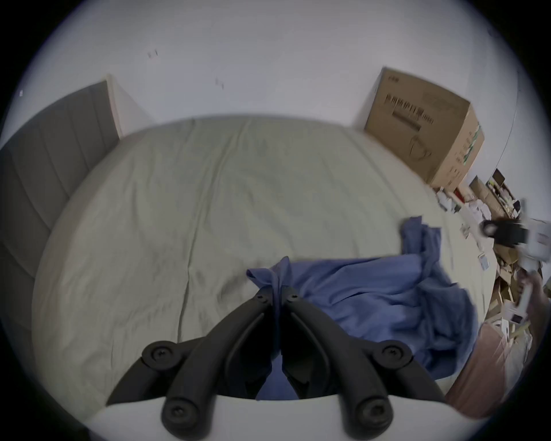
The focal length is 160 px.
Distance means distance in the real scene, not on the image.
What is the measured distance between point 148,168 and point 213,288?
37.6cm

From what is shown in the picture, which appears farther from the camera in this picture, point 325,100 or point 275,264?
point 325,100

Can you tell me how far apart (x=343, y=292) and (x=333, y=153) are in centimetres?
45.6

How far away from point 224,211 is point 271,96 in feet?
2.464

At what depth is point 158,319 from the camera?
5.52 inches

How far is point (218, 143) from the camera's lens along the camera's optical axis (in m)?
0.440

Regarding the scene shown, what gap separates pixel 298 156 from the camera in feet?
1.421

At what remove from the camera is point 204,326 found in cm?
15.0

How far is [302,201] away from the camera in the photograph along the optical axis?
30.4 centimetres

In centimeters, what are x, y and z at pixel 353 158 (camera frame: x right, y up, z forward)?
(26.7, 21.7, 49.8)

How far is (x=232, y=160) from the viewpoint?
1.233ft

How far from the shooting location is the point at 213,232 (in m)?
0.235

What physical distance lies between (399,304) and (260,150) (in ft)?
1.557

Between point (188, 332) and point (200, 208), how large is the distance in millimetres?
194

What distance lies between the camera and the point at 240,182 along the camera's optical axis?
0.320 m

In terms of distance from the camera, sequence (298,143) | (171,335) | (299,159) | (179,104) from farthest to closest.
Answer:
(179,104) → (298,143) → (299,159) → (171,335)

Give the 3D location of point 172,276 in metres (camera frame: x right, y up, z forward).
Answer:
(-0.137, -0.073, 0.181)

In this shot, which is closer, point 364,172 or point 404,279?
point 404,279

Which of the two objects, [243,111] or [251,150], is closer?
[251,150]

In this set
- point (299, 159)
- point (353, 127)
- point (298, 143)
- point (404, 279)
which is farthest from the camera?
point (353, 127)

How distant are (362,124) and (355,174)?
802 millimetres

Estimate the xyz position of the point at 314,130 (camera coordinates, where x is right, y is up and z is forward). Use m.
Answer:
(0.177, 0.413, 0.653)

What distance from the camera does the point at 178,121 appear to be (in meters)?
0.611
